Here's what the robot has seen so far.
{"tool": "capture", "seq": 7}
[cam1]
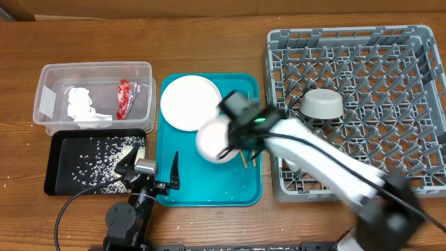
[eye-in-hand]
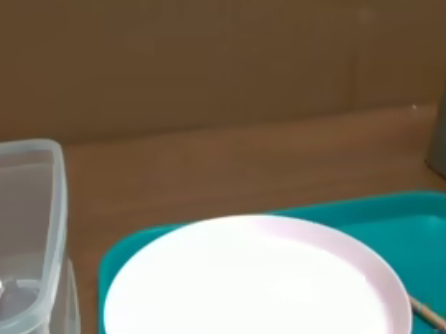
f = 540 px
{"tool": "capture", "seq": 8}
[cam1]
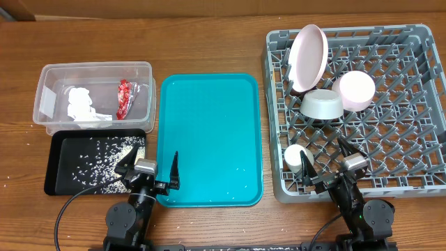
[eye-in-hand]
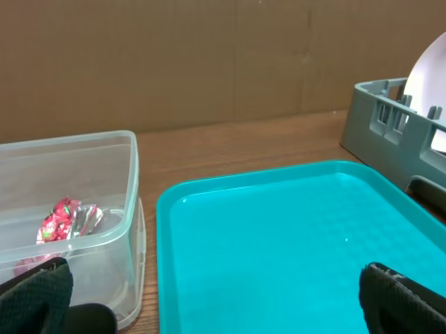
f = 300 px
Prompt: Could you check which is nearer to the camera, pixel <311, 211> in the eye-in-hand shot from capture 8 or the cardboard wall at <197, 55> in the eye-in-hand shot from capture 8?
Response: pixel <311, 211> in the eye-in-hand shot from capture 8

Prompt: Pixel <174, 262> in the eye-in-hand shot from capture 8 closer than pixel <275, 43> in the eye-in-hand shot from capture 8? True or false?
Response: True.

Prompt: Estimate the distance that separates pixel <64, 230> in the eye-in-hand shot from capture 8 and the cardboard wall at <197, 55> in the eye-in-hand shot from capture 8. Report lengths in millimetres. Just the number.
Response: 380

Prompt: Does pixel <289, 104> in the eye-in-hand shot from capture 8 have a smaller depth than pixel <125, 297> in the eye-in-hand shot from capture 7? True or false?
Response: False.

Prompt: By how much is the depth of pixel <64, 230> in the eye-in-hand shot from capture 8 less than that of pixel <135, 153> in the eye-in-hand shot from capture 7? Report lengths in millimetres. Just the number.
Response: 259

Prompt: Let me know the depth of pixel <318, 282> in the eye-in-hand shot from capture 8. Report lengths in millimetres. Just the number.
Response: 282

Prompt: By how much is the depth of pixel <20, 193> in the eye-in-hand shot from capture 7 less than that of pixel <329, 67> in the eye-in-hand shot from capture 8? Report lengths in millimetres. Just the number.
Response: 266

